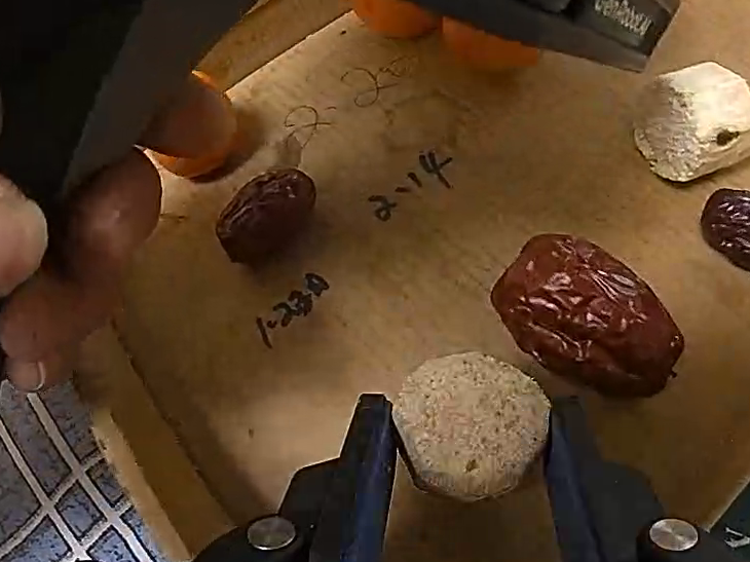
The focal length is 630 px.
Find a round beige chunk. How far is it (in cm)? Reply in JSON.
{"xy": [469, 413], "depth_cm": 10.7}
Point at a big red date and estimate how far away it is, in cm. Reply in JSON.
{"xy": [565, 298], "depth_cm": 13.0}
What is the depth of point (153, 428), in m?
0.130
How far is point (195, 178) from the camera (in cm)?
18.7
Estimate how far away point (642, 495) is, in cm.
8.7
